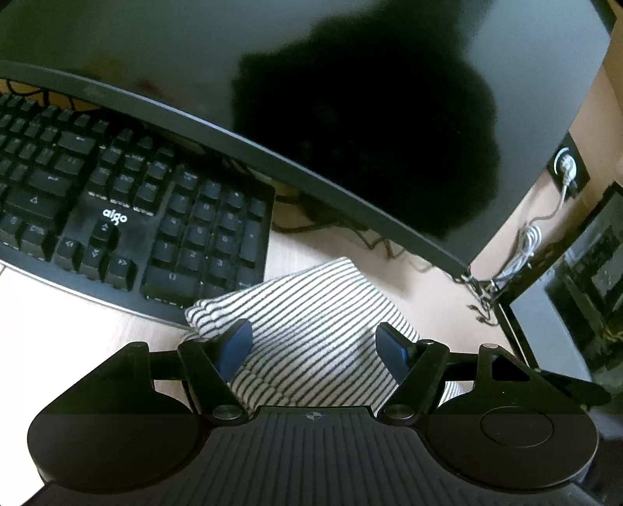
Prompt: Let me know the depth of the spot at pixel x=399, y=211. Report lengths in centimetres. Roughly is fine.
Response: 21

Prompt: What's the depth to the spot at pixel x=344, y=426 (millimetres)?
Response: 57

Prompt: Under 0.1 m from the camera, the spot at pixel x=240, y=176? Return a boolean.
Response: False

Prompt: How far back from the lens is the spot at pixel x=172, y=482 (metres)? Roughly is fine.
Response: 0.04

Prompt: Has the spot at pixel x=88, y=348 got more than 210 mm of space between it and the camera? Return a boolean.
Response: False

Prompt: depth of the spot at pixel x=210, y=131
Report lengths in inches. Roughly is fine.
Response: 6

